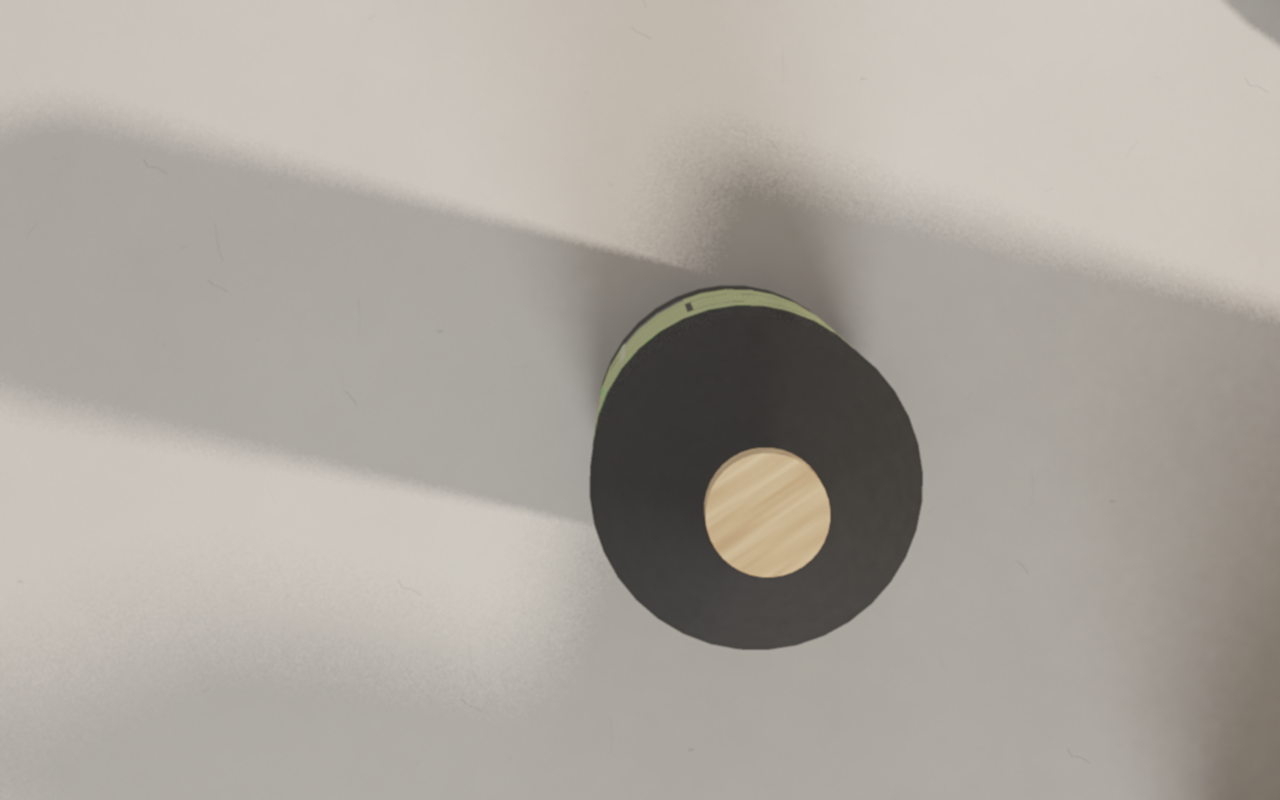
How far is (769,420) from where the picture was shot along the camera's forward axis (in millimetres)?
872

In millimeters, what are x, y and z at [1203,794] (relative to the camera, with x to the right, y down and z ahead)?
(187, 131, 1159)

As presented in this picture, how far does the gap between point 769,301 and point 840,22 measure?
0.471 feet

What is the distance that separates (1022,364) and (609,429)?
273 mm

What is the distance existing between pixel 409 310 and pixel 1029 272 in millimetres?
204

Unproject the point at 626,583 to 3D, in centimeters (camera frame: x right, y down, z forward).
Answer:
(-0.4, 4.8, 91.8)

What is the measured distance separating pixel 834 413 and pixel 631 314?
26.8 centimetres

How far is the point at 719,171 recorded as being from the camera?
114.4 cm

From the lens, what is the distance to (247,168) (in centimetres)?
114.4

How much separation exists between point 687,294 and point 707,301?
3.62 inches

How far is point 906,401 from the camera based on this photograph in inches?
45.27

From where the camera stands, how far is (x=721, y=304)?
3.312 feet

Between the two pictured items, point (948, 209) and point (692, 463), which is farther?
point (948, 209)

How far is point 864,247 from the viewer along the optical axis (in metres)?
1.146

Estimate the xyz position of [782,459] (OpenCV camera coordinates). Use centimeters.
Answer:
(3.4, 1.4, 83.9)

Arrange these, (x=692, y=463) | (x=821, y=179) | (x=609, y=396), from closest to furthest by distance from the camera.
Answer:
(x=692, y=463)
(x=609, y=396)
(x=821, y=179)

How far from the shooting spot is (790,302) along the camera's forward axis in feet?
3.582

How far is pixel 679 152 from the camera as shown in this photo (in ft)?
3.753

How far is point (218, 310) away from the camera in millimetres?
1147

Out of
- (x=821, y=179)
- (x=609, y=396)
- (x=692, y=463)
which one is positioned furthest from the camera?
(x=821, y=179)

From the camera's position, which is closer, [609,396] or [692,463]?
[692,463]

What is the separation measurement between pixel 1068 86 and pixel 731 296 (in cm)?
16.1

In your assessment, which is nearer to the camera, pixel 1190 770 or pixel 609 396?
pixel 609 396
